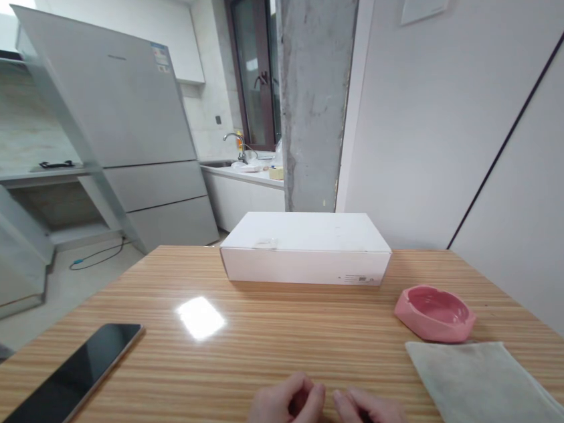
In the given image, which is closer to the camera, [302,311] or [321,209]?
[302,311]

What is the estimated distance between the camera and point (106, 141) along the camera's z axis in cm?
115.9

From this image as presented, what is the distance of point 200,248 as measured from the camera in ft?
2.09

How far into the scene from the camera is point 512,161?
0.43 metres

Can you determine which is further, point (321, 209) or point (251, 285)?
point (321, 209)

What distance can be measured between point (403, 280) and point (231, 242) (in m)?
0.42

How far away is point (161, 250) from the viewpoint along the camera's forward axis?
0.63 m

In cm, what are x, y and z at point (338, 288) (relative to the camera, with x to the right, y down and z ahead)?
(12.6, 22.8, 44.9)

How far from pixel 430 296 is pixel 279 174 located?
89.1 cm

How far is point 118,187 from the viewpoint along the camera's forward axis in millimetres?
1313

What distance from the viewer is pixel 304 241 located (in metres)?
0.44

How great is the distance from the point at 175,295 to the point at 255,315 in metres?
0.19

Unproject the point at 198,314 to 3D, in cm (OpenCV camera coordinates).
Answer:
(-15.9, 26.0, 39.6)

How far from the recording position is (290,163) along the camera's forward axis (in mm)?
829

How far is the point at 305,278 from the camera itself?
449 mm

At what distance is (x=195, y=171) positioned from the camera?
1.52 m

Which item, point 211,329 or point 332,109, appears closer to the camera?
point 211,329

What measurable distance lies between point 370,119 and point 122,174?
1.38 m

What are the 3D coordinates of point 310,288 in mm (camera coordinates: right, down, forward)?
(63, 228, 452)

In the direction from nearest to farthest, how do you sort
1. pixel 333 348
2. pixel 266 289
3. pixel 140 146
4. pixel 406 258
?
pixel 333 348 < pixel 266 289 < pixel 406 258 < pixel 140 146

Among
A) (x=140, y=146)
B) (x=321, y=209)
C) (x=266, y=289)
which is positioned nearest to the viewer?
(x=266, y=289)

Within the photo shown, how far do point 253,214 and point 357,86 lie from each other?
0.56m

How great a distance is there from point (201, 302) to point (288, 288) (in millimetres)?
181
